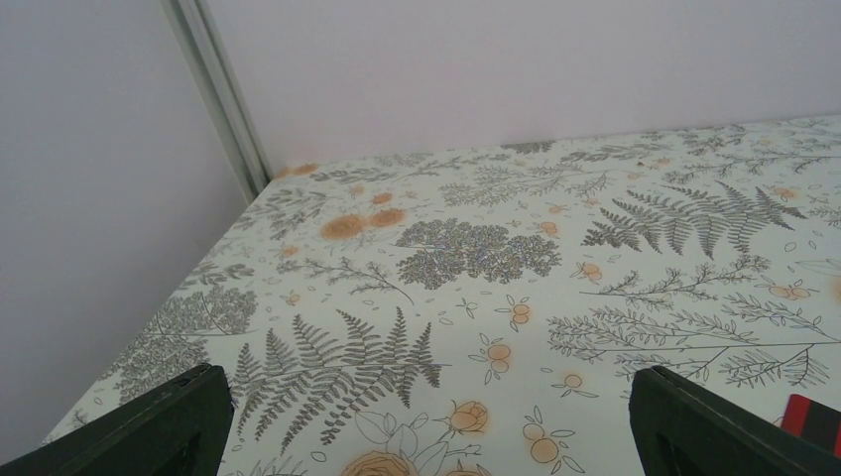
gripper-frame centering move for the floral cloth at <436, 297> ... right: 0.6 centimeters, down: 9.0 centimeters
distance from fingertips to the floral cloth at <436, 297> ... 19.8 centimeters
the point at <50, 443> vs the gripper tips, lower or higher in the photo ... lower
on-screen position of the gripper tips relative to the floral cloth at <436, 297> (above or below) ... below
